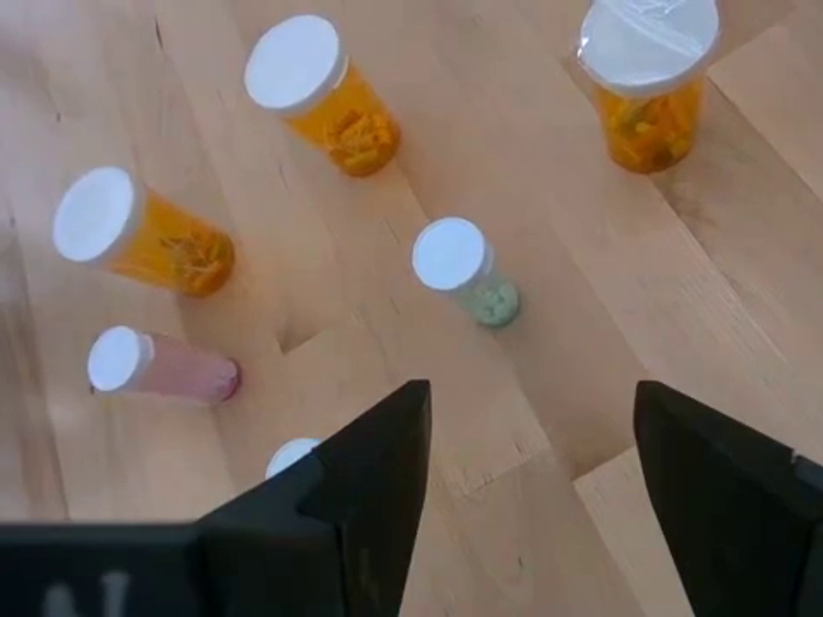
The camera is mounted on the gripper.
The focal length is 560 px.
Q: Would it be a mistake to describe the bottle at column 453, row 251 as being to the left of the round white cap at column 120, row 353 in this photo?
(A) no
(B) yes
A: B
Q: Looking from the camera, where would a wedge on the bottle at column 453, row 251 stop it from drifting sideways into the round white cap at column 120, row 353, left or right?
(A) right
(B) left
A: B
